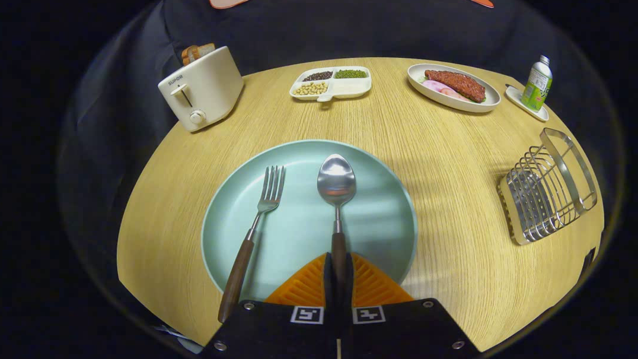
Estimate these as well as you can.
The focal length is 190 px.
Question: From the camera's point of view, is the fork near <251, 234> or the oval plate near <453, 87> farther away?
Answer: It's the oval plate.

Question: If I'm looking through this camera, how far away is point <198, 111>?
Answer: About 12.0 inches from the camera.

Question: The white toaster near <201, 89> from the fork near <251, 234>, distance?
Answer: Somewhere around 12.3 inches.

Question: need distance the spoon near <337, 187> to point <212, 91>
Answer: Roughly 12.5 inches.

